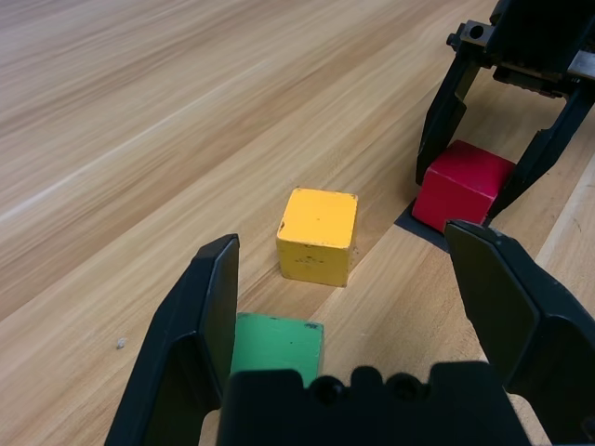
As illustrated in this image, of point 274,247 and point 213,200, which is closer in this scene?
point 274,247

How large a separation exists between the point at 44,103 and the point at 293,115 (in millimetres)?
258

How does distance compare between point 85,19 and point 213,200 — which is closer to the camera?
point 213,200

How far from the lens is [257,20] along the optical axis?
453mm

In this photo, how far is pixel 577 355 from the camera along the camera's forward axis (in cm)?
7.0

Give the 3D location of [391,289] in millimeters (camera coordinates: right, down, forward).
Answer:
(56, 39, 218)

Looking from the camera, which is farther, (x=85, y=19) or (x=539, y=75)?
(x=85, y=19)

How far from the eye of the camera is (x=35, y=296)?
0.227m

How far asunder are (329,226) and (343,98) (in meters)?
0.188

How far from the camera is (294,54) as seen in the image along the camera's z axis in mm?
399

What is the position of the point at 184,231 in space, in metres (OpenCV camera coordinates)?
(-0.078, 0.006, 0.256)

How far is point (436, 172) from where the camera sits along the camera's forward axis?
0.710ft

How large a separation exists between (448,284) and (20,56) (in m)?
0.525

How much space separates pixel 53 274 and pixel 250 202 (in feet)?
0.451

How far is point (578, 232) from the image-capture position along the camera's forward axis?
0.235 metres

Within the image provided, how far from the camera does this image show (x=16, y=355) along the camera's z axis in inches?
7.97

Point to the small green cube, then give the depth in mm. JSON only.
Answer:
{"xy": [276, 347], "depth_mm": 155}

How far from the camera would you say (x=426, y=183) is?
0.225 metres
